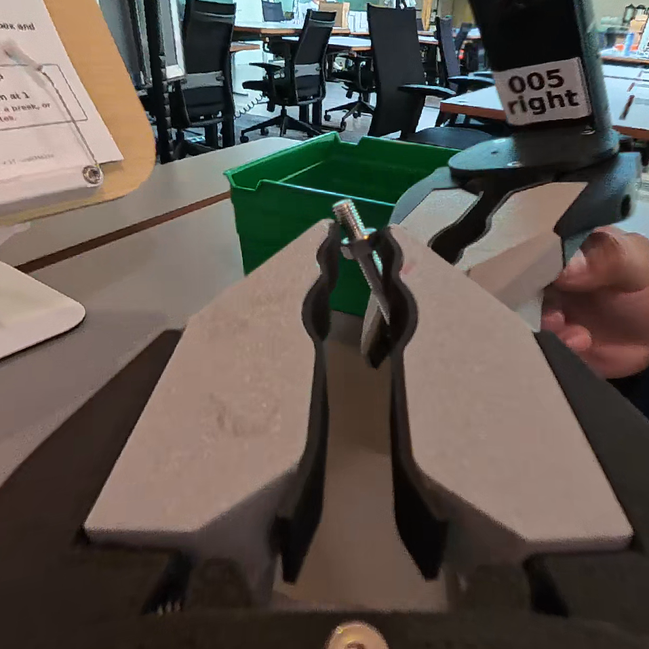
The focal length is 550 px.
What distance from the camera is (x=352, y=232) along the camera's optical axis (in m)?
0.14

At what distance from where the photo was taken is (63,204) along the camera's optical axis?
1.132 ft

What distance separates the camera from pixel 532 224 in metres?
0.17

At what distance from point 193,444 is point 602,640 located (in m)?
0.05

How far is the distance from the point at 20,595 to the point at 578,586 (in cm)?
6.0

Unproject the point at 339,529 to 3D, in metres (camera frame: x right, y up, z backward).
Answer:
(0.009, -0.095, -0.268)

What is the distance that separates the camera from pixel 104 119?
37.7 cm

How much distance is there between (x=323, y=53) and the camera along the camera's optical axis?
4.01 metres

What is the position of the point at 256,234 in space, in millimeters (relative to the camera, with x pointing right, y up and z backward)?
(-52, 76, -440)

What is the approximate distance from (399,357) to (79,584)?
0.06m

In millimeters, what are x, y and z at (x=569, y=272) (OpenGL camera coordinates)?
(106, 24, -224)

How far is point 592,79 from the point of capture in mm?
216

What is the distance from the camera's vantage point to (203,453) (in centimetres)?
7.7

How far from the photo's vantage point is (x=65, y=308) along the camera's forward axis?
0.43 meters

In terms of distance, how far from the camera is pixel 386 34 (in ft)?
7.48
